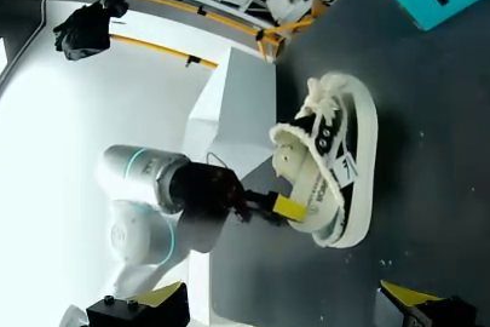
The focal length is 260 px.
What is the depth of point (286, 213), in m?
0.306
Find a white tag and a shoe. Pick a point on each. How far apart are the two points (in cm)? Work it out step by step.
White tag: pixel (345, 170), depth ≈ 30.3 cm
Shoe: pixel (326, 149), depth ≈ 29.7 cm
Difference across the image ≈ 3.4 cm
Depth difference = 30.3 - 29.7 = 0.6 cm
Distance = sqrt(difference across the image^2 + depth difference^2) = sqrt(3.4^2 + 0.6^2) = 3.5 cm
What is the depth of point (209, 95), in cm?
74.1
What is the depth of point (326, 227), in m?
0.306
